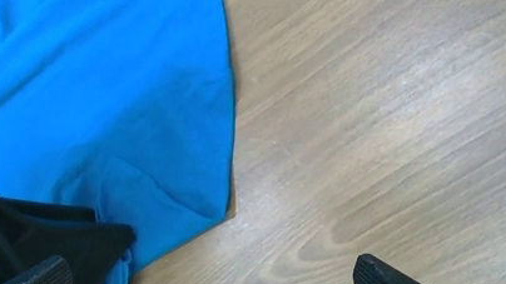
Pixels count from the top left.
> Determine whether the cloth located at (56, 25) is positioned to the right of the gripper in the frame.
No.
> how far ahead along the gripper direction is the cloth
Use a full sentence.
The along-axis distance from the fingertips to the cloth works out to 9.4 inches.
